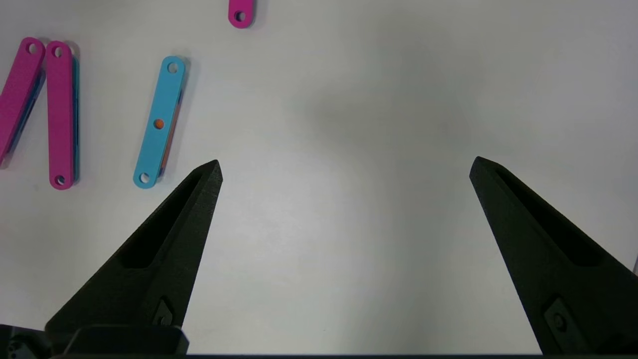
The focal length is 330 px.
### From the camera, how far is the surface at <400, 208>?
304 millimetres

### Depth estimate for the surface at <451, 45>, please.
288 millimetres

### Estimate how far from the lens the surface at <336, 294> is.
315 millimetres

